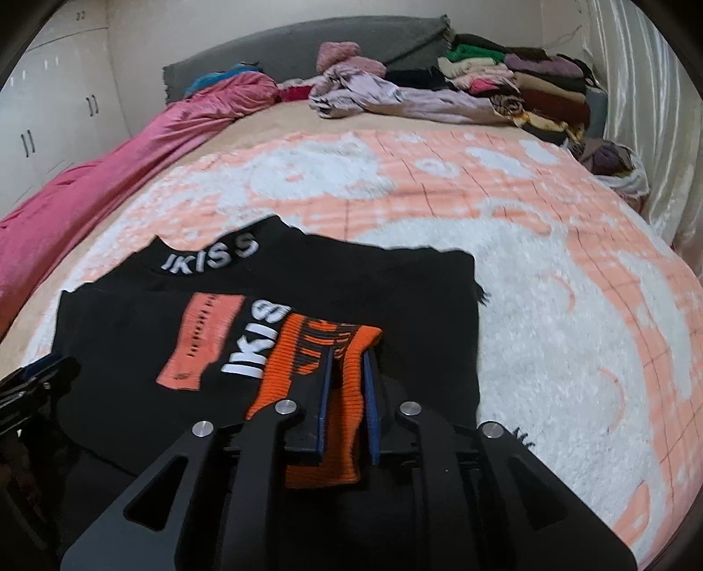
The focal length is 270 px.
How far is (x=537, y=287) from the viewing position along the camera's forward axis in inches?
6.31

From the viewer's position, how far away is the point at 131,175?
486mm

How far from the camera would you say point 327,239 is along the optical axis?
0.195m

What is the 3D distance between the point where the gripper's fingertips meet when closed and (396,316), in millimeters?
35

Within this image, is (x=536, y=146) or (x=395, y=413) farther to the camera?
(x=536, y=146)

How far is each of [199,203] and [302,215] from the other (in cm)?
17.5

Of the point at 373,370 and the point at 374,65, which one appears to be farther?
the point at 374,65

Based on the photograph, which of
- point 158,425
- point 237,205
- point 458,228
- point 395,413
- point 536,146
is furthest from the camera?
point 536,146

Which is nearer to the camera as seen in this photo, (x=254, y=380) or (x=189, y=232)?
(x=254, y=380)

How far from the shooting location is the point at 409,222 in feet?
0.743

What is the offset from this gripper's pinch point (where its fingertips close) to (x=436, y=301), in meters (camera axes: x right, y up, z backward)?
(0.047, 0.030, -0.014)

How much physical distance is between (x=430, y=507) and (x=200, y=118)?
1138mm

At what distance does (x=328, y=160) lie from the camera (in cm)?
35.6

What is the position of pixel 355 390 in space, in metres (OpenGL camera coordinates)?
(0.002, -0.040, -0.101)

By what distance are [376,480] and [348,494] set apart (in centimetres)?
1.2

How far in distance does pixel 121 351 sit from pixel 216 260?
0.337 ft

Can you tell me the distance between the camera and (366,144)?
1.322 ft

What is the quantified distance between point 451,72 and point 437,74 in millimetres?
95

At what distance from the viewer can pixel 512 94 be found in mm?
966

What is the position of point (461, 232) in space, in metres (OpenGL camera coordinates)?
(0.094, 0.048, -0.211)

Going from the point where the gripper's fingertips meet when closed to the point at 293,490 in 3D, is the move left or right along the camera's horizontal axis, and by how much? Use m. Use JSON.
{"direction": "left", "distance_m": 0.023}

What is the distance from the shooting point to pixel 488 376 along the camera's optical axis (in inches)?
4.95

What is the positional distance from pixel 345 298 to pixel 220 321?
75 millimetres

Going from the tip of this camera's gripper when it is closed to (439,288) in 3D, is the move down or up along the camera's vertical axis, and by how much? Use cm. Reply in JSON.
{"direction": "up", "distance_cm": 3.7}

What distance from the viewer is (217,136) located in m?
0.777

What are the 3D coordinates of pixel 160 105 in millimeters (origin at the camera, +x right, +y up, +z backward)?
(-1636, 1592, -1480)

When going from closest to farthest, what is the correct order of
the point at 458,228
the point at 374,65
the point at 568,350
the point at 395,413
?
the point at 395,413, the point at 568,350, the point at 458,228, the point at 374,65
